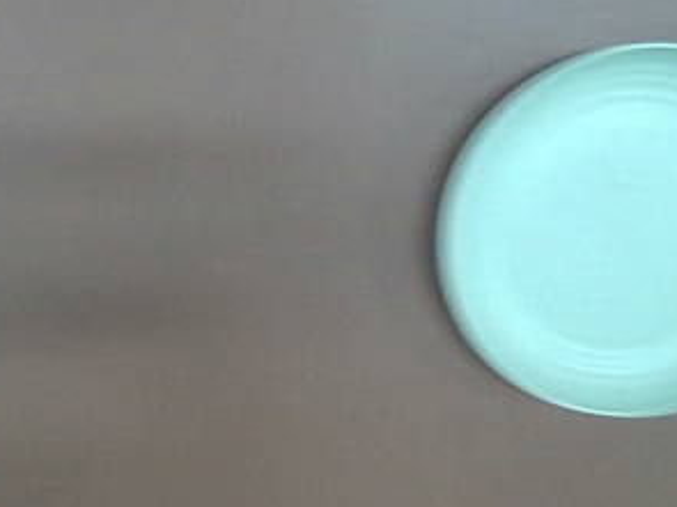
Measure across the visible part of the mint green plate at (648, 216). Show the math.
Real size: about 22.3 cm
Edges: (644, 44), (644, 416)
Size in the image = 416 - 44 = 372 px
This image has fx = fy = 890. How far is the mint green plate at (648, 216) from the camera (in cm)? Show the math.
Depth = focal length * real size / size in the image = 890 * 22.3 / 372 = 53.4 cm
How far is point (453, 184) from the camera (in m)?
0.530
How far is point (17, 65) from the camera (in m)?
0.555
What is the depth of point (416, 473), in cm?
59.0
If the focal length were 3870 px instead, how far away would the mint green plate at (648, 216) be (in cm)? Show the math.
Depth = focal length * real size / size in the image = 3870 * 22.3 / 372 = 232.0 cm
